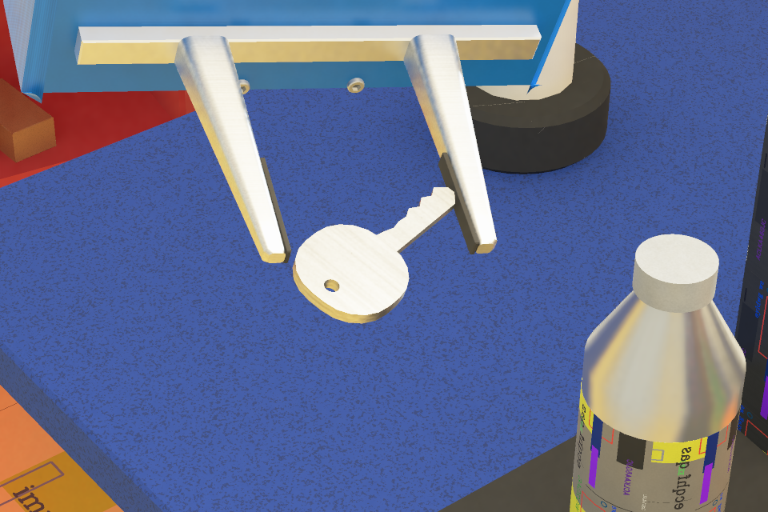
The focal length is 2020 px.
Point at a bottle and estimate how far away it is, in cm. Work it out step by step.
Pixel: (660, 390)
Opposite edges: (582, 369), (743, 384)
Apparent size = sqrt((743 - 582)^2 + (384 - 369)^2) = 162 px
Actual size ≈ 5.9 cm
Depth = focal length * actual size / apparent size = 2020 * 5.9 / 162 = 73.6 cm
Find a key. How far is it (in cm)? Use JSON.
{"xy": [364, 262], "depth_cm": 50.6}
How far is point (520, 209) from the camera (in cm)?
101.6
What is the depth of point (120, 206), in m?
1.01
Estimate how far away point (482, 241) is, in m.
0.52
